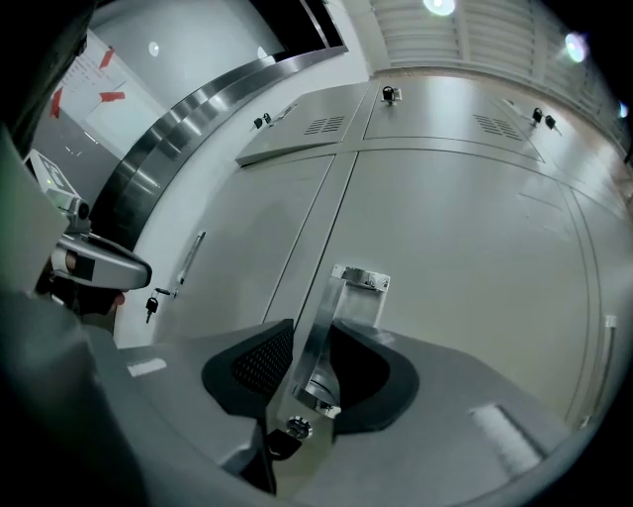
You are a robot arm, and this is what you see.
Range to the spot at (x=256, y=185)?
The depth is 24.8 cm.
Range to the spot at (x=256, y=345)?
The depth is 6.1 cm.
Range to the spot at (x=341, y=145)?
The depth is 19.3 cm.
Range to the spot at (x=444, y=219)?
The depth is 9.6 cm.
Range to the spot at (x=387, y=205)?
The depth is 12.4 cm.
